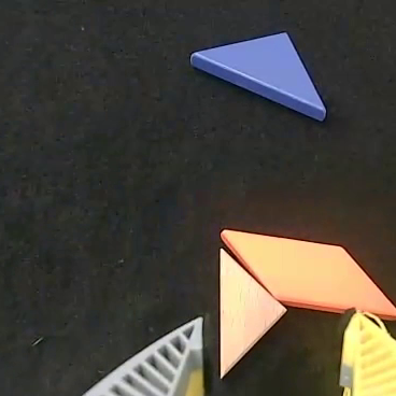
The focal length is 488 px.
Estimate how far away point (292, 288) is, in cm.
18.4
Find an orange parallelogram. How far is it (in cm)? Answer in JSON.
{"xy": [310, 272], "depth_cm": 18.9}
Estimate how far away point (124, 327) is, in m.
0.181
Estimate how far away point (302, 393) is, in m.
0.177
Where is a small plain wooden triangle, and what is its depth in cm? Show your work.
Location: (243, 312)
Opposite edges: (219, 313), (283, 313)
Apparent span = 283 - 219 = 64 px
True span ~ 2.3 cm
Depth = focal length * true span / apparent span = 488 * 2.3 / 64 = 17.5 cm
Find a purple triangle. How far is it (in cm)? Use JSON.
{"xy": [266, 70], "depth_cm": 22.4}
